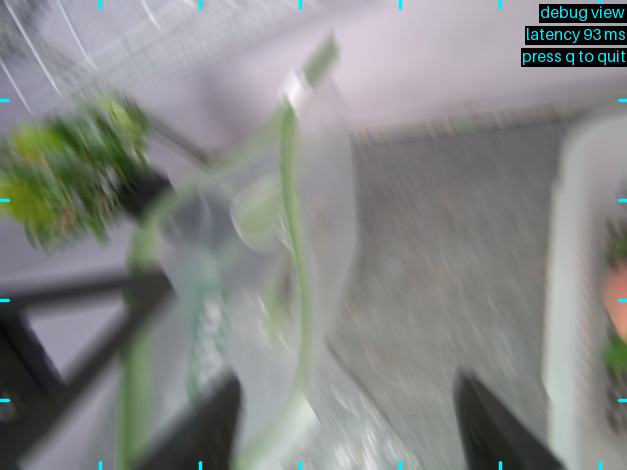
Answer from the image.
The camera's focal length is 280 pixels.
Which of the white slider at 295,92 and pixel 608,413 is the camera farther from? Pixel 608,413.
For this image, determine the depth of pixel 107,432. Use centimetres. Roughly 59.8 cm.
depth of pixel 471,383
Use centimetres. Roughly 8.2 cm.
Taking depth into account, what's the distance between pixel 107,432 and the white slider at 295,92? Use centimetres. Roughly 73.4 cm.
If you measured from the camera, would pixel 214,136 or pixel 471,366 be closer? Pixel 471,366.
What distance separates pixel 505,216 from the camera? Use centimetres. Roughly 30.5 cm.
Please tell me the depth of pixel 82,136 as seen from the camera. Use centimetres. Roughly 40.0 cm.
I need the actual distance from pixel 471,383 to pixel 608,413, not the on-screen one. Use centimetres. Roughly 25.5 cm.
